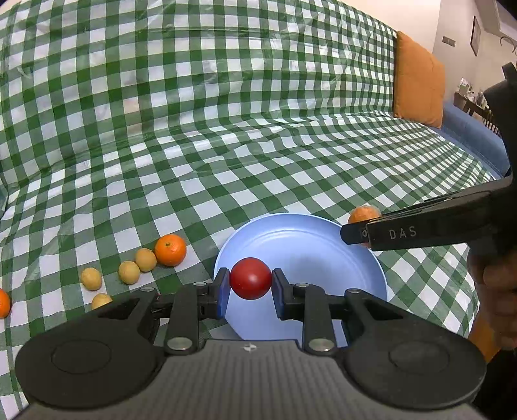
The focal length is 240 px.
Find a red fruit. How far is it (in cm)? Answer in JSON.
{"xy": [250, 283], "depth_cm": 13.9}
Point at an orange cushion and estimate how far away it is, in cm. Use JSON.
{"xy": [418, 81], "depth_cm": 79.3}
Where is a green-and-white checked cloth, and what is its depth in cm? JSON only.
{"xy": [226, 129], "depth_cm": 52.1}
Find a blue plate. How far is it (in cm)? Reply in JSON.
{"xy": [310, 246], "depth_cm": 30.6}
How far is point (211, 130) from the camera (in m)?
0.512
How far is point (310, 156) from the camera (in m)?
0.483
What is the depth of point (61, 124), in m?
0.335
